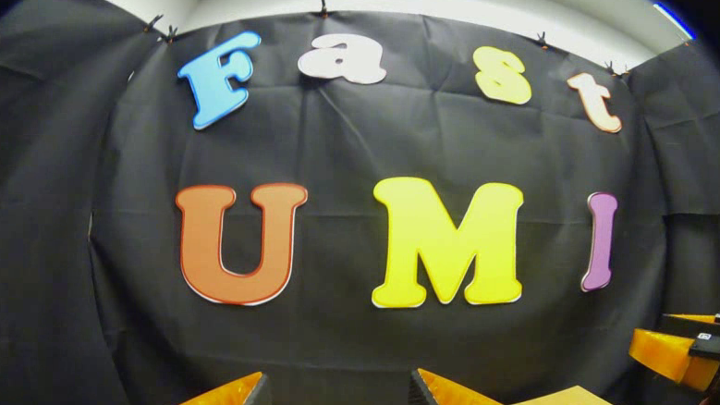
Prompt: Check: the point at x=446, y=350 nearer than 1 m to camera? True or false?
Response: true

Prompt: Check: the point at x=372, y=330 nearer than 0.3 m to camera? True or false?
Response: false

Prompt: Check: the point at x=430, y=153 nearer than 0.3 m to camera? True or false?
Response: false

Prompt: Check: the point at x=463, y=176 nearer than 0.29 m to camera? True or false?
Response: false

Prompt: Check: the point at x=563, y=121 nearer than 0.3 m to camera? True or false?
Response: false

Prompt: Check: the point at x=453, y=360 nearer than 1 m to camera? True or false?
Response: true

